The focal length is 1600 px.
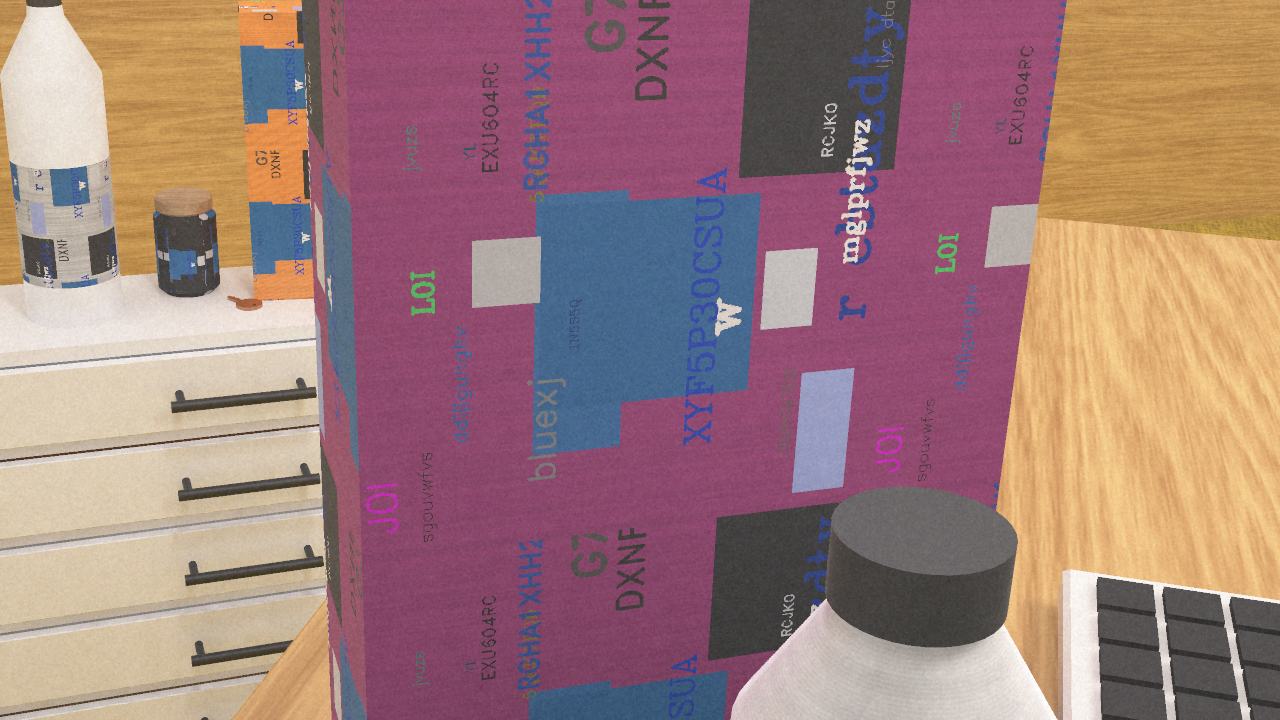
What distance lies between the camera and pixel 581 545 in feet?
1.125

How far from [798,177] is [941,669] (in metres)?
0.114

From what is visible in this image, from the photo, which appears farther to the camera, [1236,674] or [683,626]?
[1236,674]

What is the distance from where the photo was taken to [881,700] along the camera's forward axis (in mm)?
254

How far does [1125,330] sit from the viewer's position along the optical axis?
0.721 meters

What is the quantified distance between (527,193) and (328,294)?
0.058 m

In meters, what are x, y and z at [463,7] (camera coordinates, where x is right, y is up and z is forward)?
(-0.032, 0.064, 0.291)

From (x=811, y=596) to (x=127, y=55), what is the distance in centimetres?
253.7

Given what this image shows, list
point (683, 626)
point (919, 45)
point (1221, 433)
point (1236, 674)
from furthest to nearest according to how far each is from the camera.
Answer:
point (1221, 433), point (1236, 674), point (683, 626), point (919, 45)

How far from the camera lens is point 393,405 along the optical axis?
0.317m

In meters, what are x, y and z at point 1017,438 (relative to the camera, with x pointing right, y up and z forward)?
(0.144, -0.030, 0.609)

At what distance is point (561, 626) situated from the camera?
1.145 ft

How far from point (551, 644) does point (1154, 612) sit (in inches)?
7.92

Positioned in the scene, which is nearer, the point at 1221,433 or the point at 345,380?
the point at 345,380

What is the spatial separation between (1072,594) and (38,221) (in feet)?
4.011

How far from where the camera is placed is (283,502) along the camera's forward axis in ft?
5.220

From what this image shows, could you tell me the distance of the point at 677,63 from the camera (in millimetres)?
309

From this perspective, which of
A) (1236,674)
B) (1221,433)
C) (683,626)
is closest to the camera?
(683,626)

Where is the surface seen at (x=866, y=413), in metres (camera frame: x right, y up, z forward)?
(0.050, -0.012, 0.354)

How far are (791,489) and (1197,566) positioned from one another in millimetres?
227

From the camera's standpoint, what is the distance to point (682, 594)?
14.02 inches

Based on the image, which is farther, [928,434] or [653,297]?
[928,434]

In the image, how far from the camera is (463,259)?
1.016ft
